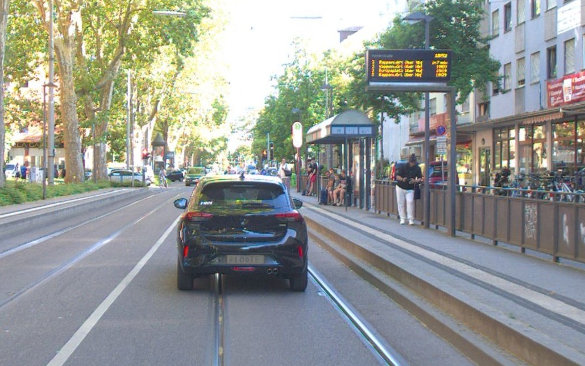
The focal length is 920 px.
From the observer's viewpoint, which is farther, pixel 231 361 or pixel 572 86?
pixel 572 86

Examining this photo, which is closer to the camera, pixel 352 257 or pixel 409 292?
pixel 409 292

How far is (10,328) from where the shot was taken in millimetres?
8850

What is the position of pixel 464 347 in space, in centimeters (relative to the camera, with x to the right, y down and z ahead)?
(148, 135, 804)

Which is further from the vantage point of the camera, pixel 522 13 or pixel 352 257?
pixel 522 13

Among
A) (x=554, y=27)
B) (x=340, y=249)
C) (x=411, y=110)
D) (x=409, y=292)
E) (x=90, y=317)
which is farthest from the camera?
(x=411, y=110)

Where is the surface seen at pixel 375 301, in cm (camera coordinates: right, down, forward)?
(96, 132, 1079)

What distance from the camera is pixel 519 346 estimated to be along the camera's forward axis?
724cm

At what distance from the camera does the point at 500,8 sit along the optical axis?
46170mm

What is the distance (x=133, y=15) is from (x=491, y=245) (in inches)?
1684

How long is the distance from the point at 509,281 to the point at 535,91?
32.2 metres

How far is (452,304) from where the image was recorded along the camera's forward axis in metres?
9.31

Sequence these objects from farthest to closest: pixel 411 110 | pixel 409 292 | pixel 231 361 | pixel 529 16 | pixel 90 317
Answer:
pixel 411 110, pixel 529 16, pixel 409 292, pixel 90 317, pixel 231 361

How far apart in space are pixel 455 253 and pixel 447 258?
2.70ft

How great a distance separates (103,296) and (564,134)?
98.8ft

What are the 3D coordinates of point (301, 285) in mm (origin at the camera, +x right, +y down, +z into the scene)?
(105, 1220, 11553)

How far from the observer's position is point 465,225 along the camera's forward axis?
18051mm

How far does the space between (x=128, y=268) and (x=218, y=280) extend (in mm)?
3332

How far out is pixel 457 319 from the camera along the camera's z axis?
8702 mm

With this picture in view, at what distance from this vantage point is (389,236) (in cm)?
1685

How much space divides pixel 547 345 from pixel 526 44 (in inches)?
1472

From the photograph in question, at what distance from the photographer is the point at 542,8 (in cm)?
4014

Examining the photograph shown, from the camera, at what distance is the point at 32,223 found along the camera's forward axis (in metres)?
23.0
